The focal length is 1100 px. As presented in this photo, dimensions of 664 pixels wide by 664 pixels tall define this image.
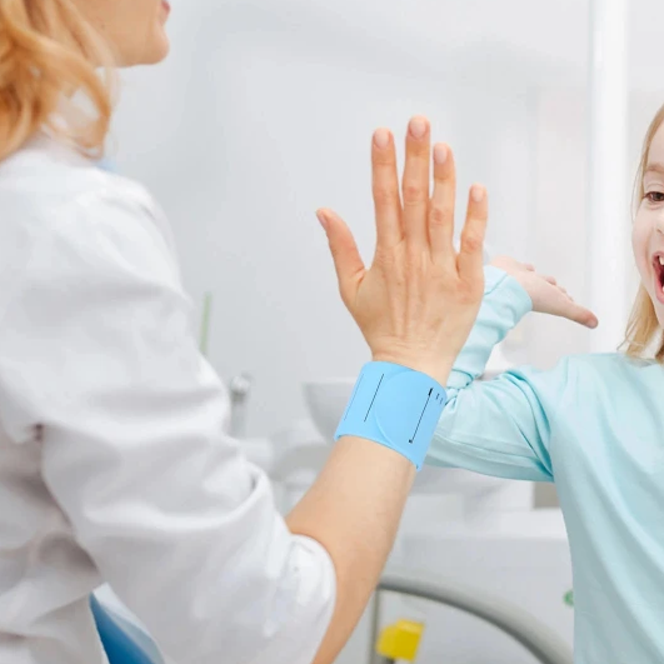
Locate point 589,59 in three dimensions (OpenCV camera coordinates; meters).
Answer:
(0.36, -0.38, 1.51)

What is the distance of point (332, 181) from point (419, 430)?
4.80 feet

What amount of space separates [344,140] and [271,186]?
6.8 inches

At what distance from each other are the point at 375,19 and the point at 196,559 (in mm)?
1710

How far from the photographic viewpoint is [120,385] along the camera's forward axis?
0.61 meters

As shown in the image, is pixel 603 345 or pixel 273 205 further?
pixel 273 205

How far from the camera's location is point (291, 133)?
2.22 meters

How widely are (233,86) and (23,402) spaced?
1.71 m

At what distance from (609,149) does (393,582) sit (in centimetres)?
66

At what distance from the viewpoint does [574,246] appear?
2.03m

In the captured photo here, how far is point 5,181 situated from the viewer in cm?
63

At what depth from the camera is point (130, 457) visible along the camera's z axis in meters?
0.61

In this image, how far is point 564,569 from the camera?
1516mm

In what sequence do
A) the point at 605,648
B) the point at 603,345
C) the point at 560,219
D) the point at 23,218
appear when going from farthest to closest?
the point at 560,219, the point at 603,345, the point at 605,648, the point at 23,218

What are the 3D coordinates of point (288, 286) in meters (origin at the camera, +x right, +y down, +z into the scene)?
(-0.09, -0.09, 2.22)

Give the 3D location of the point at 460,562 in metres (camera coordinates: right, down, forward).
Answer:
(0.18, 0.32, 1.56)

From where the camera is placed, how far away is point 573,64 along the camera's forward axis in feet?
6.62

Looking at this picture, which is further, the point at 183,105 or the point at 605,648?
the point at 183,105

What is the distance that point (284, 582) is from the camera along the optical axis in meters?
0.66

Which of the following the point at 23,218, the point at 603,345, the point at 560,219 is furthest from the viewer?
the point at 560,219

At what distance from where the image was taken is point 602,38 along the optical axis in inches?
58.6

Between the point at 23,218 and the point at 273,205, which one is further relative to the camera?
the point at 273,205

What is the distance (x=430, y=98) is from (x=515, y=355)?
54 cm
